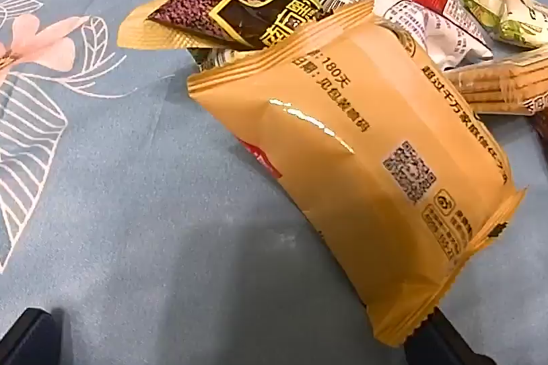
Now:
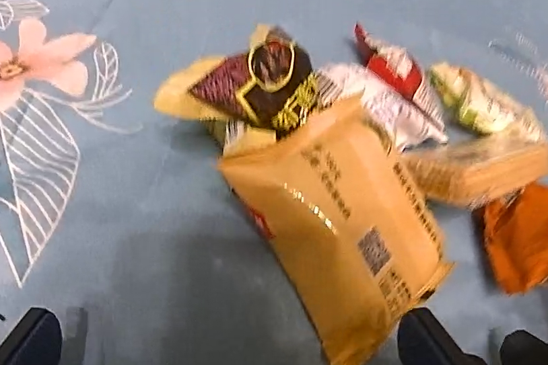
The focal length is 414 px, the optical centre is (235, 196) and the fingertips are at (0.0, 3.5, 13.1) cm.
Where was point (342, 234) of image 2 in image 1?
[360, 152]
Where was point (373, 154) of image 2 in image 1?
[391, 55]
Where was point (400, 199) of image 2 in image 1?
[439, 108]
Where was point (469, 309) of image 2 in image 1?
out of view
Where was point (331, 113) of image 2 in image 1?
[331, 19]
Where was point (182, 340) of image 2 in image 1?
[180, 317]
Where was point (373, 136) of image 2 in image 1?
[388, 36]
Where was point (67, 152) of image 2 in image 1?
[54, 126]
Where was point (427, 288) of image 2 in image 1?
[496, 221]
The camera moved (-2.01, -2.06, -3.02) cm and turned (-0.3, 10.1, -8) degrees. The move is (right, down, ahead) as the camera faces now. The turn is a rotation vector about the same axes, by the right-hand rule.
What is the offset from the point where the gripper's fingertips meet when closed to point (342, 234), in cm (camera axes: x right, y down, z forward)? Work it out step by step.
Same point in image 1: (360, 152)
Lens distortion: small
With the camera's turn undone = (360, 152) rotated by (0.3, -10.1, 8) degrees = (289, 164)
Disparity in y = 164 − 234 = -70 px
Pixels from centre = 164 − 196 = -32 px
Depth = (focal length × move down − pixels from centre × move ahead) ÷ disparity = (414 × (-2.06) − (-32) × (-3.02)) ÷ (-70) = (-852.84 − 96.64) ÷ (-70) = -949.48 ÷ (-70) = 13.6 cm
Right of the camera = (x − centre x) × depth ÷ focal length = (342 − 235) × 13.6 ÷ 414 = 3.5 cm
Down from the camera = (y − centre y) × depth ÷ focal length = (234 − 196) × 13.6 ÷ 414 = 1.2 cm
From the fingertips = (right, down, depth) − fingertips = (3.5, 1.2, 13.6) − (0.0, 3.5, 13.1) = (3.5, -2.3, 0.5) cm
Would the fingertips close on that exact spot? no
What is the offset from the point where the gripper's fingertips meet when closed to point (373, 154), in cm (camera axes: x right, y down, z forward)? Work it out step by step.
Same point in image 1: (391, 55)
Lens distortion: too large to triangulate
Depth ≈ 14.3 cm
Right of the camera ≈ 5.0 cm
Down from the camera ≈ -1.5 cm
From the fingertips = (right, down, depth) − fingertips = (5.0, -1.5, 14.3) − (0.0, 3.5, 13.1) = (5.0, -5.0, 1.2) cm
Would the fingertips close on that exact spot? no
